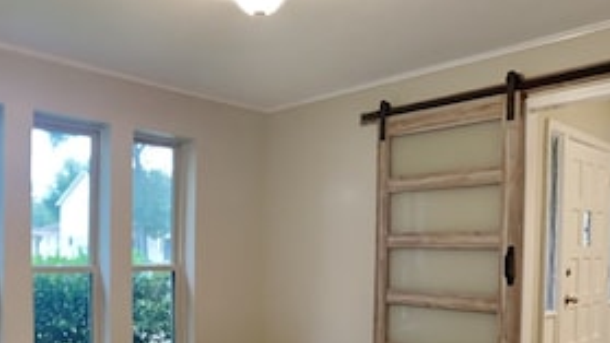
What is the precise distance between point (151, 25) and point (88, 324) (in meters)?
2.25

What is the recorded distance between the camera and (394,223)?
436 centimetres

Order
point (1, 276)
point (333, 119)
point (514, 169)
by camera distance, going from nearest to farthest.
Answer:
point (1, 276) < point (514, 169) < point (333, 119)

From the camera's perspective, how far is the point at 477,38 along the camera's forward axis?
3.86m

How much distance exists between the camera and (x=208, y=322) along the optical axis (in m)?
4.59

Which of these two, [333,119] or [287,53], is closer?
[287,53]

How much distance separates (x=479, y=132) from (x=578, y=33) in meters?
0.74

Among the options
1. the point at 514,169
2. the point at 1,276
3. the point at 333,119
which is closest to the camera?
the point at 1,276

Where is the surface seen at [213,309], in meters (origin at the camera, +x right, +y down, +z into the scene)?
(-0.82, 1.22, 4.65)

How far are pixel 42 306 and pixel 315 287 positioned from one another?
91.3 inches

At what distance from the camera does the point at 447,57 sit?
4.17m

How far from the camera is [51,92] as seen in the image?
3.63 metres

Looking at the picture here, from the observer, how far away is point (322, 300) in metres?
4.71

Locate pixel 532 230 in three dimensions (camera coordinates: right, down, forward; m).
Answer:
(1.39, 0.42, 3.92)

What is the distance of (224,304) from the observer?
15.6 ft

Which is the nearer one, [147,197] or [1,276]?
[1,276]

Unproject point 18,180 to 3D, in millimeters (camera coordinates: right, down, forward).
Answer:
(-1944, 39, 3375)

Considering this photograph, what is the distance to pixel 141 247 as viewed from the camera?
4.32 meters

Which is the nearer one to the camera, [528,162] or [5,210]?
[5,210]

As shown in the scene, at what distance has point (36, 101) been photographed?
3530 millimetres

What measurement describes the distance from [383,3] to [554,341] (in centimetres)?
276

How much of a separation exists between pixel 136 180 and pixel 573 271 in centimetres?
348

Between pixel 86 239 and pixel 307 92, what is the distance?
7.30 ft
